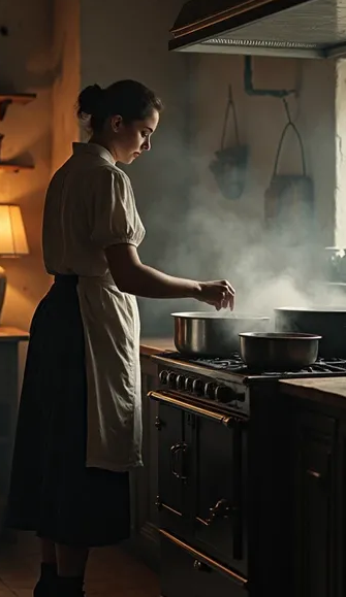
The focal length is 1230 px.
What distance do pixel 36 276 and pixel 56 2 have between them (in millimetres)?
1275

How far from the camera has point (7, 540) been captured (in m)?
5.19

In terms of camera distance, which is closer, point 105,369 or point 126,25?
point 105,369

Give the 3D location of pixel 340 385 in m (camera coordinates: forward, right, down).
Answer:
(3.16, 0.43, 0.22)

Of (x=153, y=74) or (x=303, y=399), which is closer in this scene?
(x=303, y=399)

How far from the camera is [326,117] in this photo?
454 centimetres

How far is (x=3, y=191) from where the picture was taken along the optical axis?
18.7ft

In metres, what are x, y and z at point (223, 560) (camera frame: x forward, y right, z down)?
(3.45, 0.14, 0.73)

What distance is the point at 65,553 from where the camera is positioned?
3.70 meters

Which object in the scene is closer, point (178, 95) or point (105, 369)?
point (105, 369)

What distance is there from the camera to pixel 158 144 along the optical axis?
544 centimetres

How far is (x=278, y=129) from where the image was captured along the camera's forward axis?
16.0 ft

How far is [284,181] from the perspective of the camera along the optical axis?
469 centimetres

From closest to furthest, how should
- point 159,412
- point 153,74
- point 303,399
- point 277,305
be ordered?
point 303,399 → point 159,412 → point 277,305 → point 153,74

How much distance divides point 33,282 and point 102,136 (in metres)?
2.10

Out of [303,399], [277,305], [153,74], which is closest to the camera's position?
[303,399]

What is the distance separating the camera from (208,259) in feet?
17.6

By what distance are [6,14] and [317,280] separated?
2067mm

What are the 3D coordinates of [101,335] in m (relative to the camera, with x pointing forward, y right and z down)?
(3.63, -0.21, 0.11)

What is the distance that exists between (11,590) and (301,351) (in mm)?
1641

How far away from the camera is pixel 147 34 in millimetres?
5460

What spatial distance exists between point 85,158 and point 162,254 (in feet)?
5.91

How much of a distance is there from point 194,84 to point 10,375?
1.53 metres
